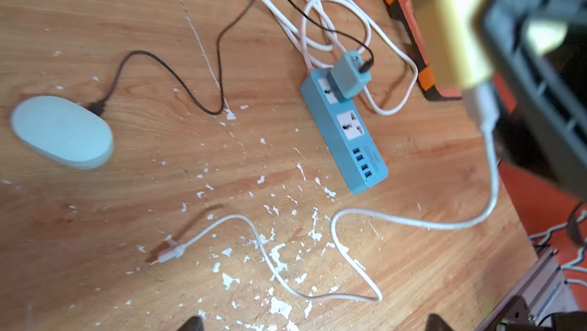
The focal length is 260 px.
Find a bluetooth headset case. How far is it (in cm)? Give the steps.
Location: (61, 132)
Endpoints: (48, 158), (78, 104)
Apparent size = √((78 − 48)² + (158 − 104)²) = 62 px
Physical size ≈ 4.3 cm
Depth = focal length × physical size ÷ apparent size = 260 × 4.3 ÷ 62 = 18.0 cm
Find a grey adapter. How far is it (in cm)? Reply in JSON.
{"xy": [350, 74], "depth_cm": 31.2}
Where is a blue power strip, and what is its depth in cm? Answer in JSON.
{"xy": [356, 142], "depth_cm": 33.7}
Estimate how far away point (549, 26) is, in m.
0.10
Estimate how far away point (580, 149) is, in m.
0.09
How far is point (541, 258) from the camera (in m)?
0.55
